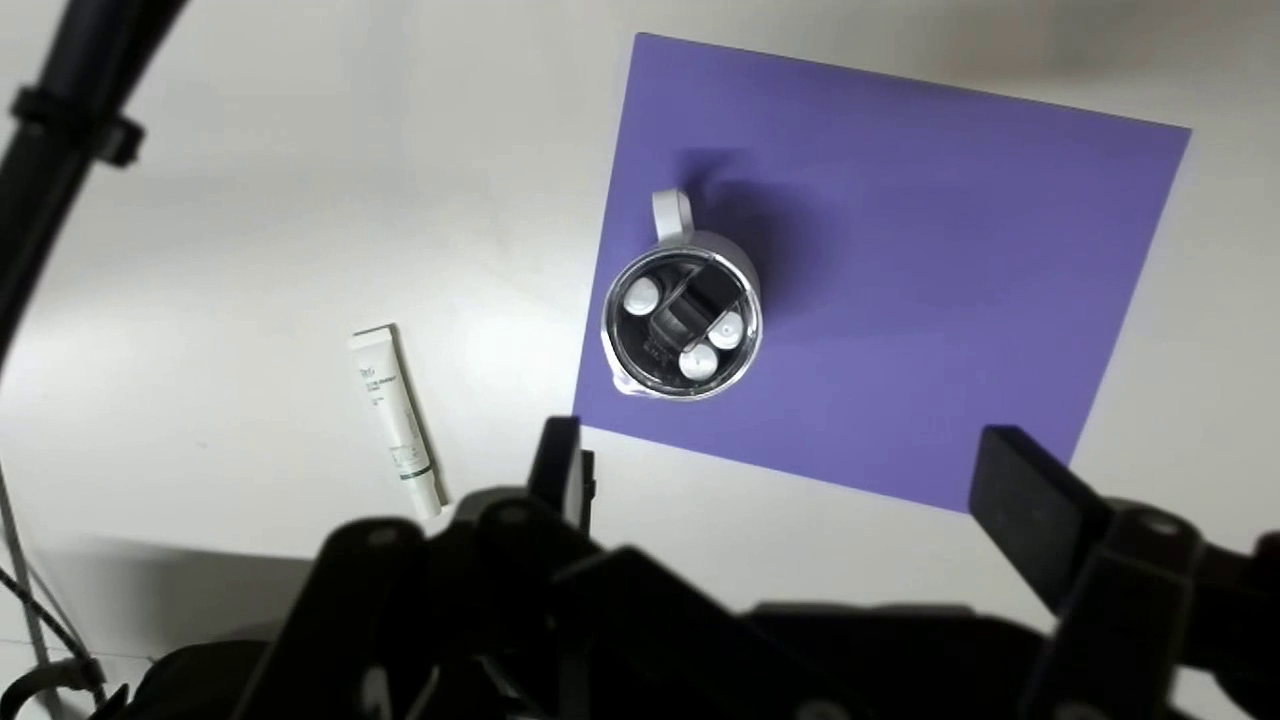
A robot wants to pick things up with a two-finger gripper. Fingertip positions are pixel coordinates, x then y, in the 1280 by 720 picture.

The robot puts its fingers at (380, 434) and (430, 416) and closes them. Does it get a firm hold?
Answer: Yes

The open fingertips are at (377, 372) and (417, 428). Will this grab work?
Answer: No

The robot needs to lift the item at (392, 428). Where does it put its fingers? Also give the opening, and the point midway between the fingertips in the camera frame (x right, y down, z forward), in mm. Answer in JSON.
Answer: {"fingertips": [[376, 434], [439, 428]], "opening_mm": 50, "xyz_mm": [-173, 50, 537]}

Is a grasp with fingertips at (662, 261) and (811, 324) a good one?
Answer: No

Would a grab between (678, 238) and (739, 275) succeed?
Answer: No

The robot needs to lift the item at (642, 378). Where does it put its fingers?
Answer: [[626, 246], [777, 304]]

